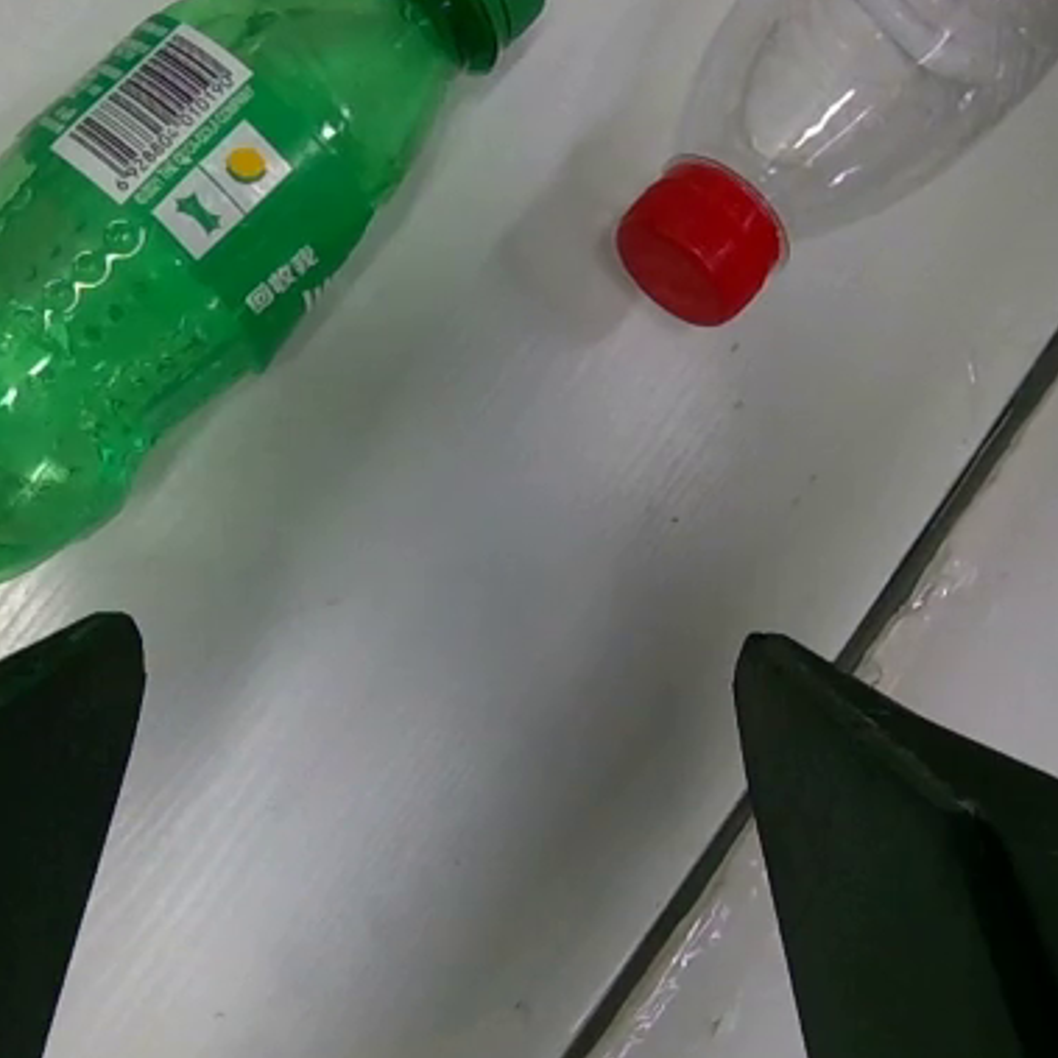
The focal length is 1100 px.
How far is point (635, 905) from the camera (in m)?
0.265
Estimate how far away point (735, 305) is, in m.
0.225
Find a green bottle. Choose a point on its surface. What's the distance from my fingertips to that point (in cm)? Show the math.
Where the fingertips would meet: pixel (432, 649), depth ~ 14.9 cm
Green bottle: pixel (90, 266), depth ~ 17.7 cm
Ahead = object depth - fingertip depth = 17.7 - 14.9 = 2.8 cm
Right of the fingertips ~ -5.6 cm
Down from the fingertips ~ -5.9 cm
Total distance = sqrt(ahead**2 + right**2 + down**2) = sqrt(2.8**2 + (-5.6)**2 + (-5.9)**2) = 8.6 cm
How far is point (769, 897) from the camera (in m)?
0.272
